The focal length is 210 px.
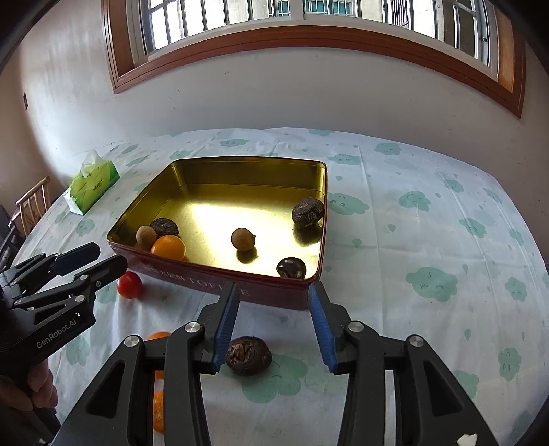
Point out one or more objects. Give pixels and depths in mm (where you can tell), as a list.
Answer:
- glossy dark fruit (291, 268): 186 mm
- wooden chair (33, 202)

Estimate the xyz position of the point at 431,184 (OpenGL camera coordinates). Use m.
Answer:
(0.288, 0.090, -0.301)

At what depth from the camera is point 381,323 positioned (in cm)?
16.1

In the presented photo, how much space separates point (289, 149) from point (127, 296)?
36.8cm

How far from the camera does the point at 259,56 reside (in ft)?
1.44

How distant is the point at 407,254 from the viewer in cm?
20.9

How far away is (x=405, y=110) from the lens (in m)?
0.43

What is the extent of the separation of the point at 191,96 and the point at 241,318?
71.0 centimetres

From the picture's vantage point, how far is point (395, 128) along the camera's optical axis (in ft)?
1.58

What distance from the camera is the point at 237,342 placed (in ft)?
0.48

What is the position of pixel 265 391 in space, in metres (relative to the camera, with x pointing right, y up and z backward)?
(-0.007, -0.125, -0.132)

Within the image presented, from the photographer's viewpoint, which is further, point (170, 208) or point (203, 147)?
point (203, 147)

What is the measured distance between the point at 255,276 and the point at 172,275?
3.70 inches

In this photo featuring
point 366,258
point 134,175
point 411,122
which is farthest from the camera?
point 411,122

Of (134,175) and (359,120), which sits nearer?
(134,175)

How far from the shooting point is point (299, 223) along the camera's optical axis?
0.23 m

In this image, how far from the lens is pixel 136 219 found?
9.45 inches

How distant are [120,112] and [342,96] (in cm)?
92.0
